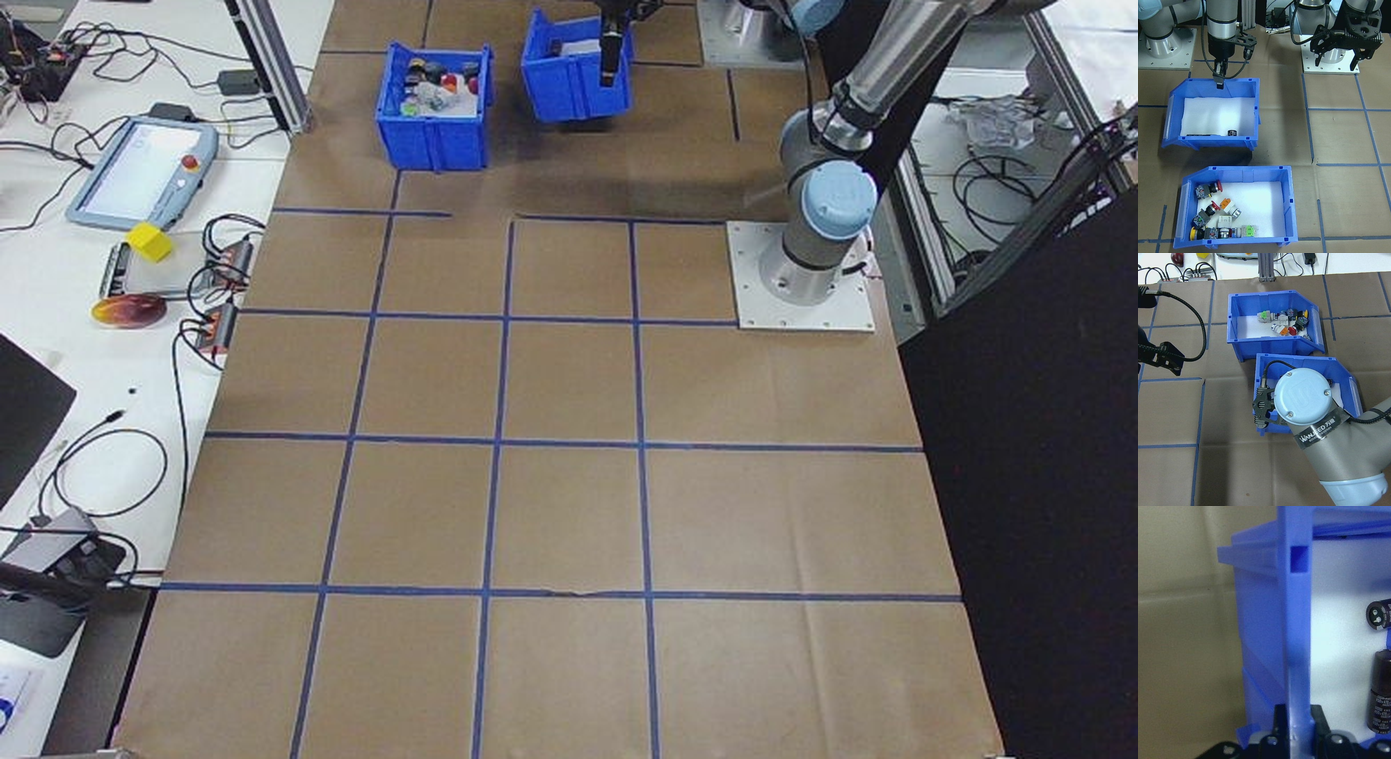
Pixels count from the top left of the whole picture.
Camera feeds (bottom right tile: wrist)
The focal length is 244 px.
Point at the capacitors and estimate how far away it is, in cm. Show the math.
Position in the image: (1386, 690)
Edge pixels: (1376, 732), (1389, 650)
Size in the image = √((1389 - 1376)² + (732 - 650)²) = 83 px
True size ≈ 9.4 cm
Depth = focal length × true size / size in the image = 244 × 9.4 / 83 = 27.6 cm
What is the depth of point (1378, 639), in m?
0.257
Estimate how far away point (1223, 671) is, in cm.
31.5
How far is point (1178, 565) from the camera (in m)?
0.276
